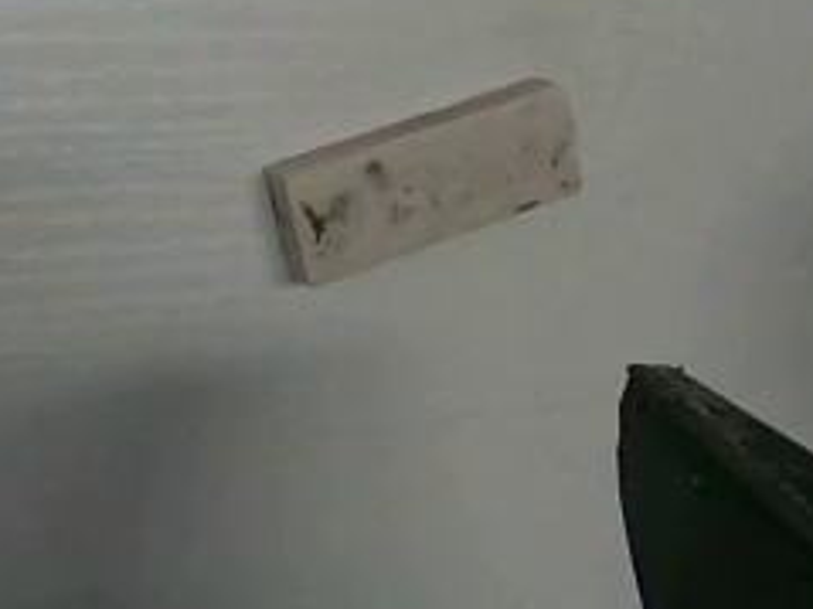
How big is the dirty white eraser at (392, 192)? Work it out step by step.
Physical size ≈ 5.6 cm
Opposite edges: (280, 230), (574, 132)
Apparent size = √((574 − 280)² + (230 − 132)²) = 310 px
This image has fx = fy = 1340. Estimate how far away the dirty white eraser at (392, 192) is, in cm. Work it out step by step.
Depth = focal length × physical size ÷ apparent size = 1340 × 5.6 ÷ 310 = 24.2 cm
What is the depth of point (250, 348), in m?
0.23
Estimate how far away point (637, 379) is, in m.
0.14
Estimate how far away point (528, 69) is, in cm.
24.2
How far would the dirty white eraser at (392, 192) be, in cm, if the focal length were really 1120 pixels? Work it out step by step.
Depth = focal length × physical size ÷ apparent size = 1120 × 5.6 ÷ 310 = 20.2 cm
